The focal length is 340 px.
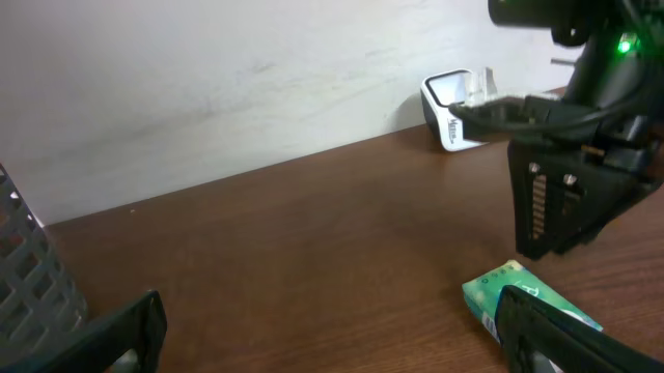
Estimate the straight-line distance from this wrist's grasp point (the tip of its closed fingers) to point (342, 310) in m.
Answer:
0.231

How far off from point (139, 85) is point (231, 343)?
0.470m

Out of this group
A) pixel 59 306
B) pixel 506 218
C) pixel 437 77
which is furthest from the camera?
pixel 437 77

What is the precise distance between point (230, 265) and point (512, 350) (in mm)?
370

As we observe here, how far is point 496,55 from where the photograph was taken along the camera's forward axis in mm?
584

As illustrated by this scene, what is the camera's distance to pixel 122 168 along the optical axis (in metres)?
0.633

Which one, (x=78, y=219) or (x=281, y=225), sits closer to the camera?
(x=281, y=225)

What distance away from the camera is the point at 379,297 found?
314 millimetres

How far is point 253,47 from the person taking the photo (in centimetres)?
55.0

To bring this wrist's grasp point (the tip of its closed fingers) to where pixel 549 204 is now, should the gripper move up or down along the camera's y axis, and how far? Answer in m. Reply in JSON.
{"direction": "up", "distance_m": 0.023}

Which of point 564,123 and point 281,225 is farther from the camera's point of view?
point 281,225

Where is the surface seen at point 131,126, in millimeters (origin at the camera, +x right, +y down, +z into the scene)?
(-359, -109, 598)

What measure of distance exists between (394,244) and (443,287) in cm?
8.0

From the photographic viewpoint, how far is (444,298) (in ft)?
0.965

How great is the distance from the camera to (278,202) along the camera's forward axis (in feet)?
1.696

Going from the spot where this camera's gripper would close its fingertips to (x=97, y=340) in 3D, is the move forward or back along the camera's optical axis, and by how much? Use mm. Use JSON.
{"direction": "back", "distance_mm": 26}

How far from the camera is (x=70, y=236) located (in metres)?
0.598

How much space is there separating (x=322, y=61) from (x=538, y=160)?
43.5cm

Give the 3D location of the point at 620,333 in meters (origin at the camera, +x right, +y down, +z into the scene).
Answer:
(0.203, 0.102, 0.234)

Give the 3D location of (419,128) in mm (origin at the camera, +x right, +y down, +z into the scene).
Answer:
(160, -107, 616)

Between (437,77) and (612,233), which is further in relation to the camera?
(437,77)

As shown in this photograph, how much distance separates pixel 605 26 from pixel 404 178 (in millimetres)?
308

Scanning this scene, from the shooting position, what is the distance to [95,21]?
20.34 inches

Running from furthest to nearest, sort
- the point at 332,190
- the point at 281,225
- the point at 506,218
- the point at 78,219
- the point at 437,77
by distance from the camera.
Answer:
1. the point at 78,219
2. the point at 437,77
3. the point at 332,190
4. the point at 281,225
5. the point at 506,218

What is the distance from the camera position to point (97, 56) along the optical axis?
54.0 cm

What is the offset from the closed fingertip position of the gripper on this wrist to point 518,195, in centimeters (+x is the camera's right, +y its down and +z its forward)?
(12.6, -2.8, 13.1)

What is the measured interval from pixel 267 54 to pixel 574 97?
46.9 centimetres
